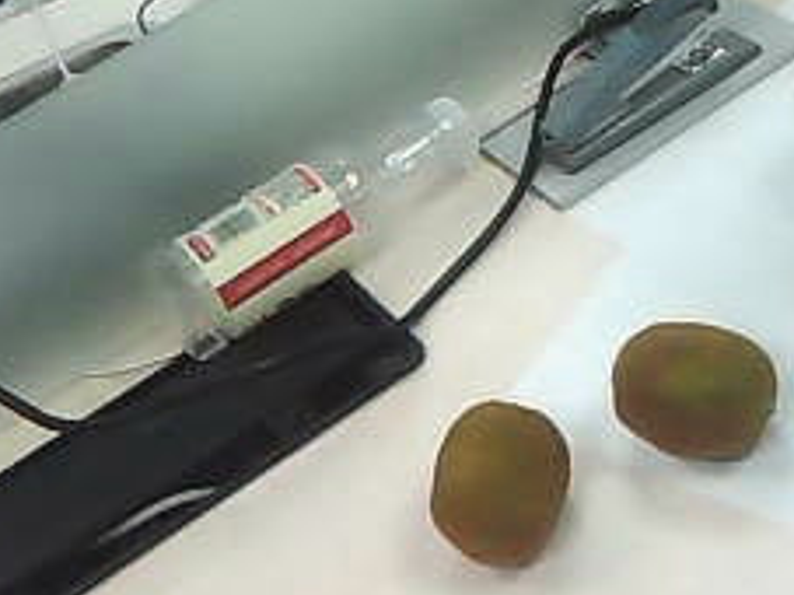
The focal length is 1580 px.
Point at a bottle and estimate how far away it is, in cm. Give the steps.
Position in the image: (313, 215)
Edges: (181, 303), (470, 120)
Size in pixels = √((470 − 181)² + (303 − 120)²) = 342 px
Actual size ≈ 19.4 cm
Depth = focal length × actual size ÷ size in pixels = 1580 × 19.4 ÷ 342 = 89.6 cm
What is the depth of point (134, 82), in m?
0.83
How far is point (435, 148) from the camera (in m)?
0.89
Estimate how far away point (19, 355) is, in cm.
87.7
